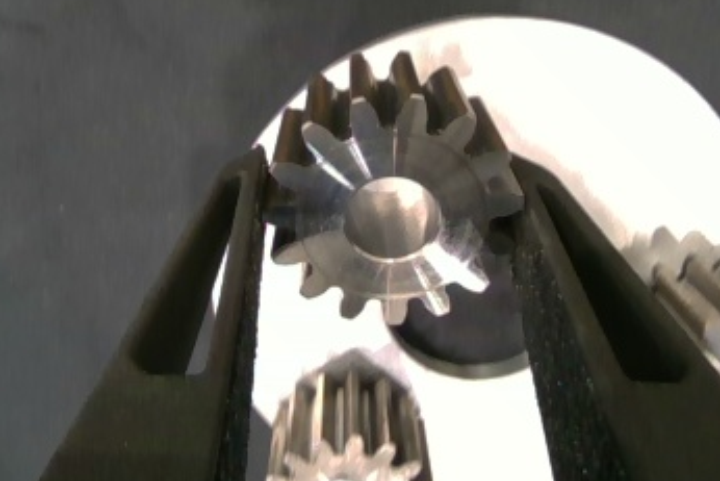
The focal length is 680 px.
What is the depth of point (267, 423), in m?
0.191
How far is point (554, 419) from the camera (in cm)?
9.4
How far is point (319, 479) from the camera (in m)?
0.156
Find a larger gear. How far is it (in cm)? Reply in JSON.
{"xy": [394, 161], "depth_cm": 10.5}
